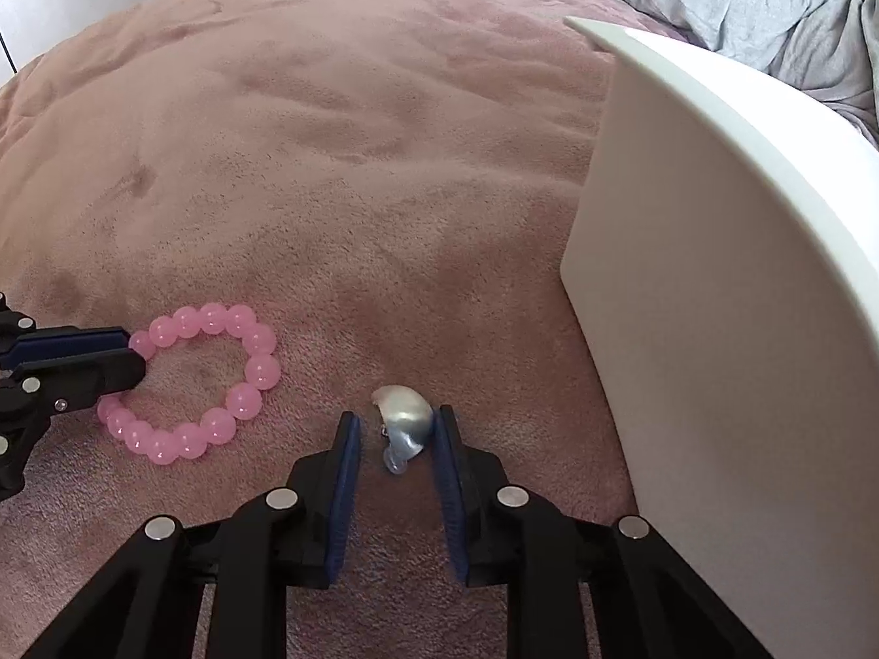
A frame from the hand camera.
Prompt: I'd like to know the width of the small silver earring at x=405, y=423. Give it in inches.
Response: Roughly 0.6 inches.

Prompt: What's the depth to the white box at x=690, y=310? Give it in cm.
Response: Roughly 7.1 centimetres.

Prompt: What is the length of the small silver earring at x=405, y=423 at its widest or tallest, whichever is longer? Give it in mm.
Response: Roughly 23 millimetres.

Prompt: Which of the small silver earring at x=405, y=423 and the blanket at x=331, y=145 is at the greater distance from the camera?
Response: The blanket.

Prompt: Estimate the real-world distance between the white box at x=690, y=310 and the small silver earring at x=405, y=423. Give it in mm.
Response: Roughly 81 millimetres.

